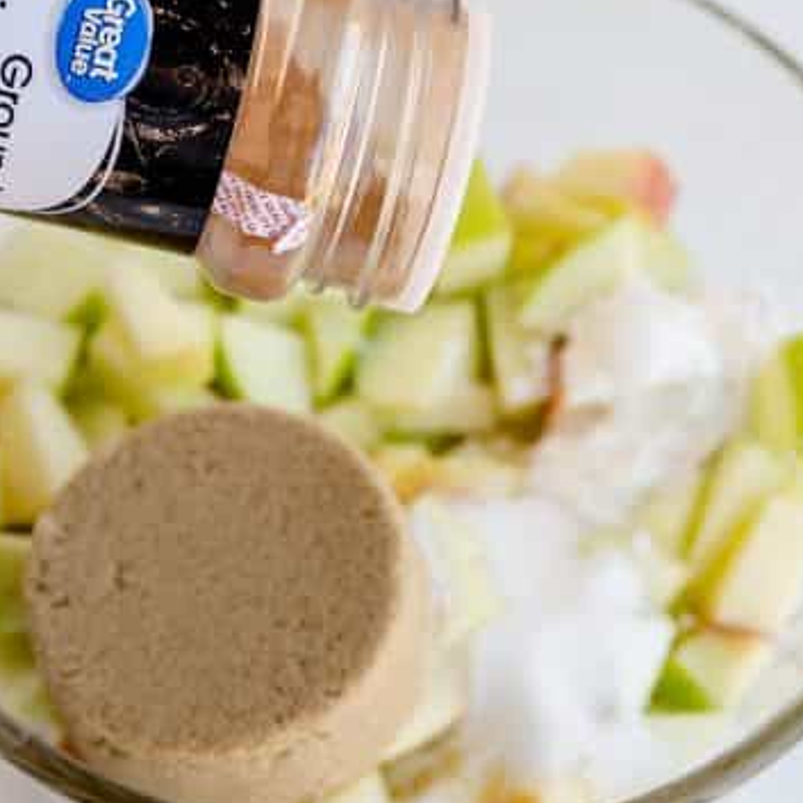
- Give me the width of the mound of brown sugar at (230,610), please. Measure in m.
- 0.069 meters, roughly.
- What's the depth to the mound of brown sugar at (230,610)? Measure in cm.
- The mound of brown sugar at (230,610) sits about 56.6 centimeters away.
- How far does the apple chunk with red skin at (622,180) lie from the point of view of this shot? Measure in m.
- Estimated at 0.654 meters.
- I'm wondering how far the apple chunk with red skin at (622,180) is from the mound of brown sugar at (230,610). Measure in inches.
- That's roughly 5.5 inches.
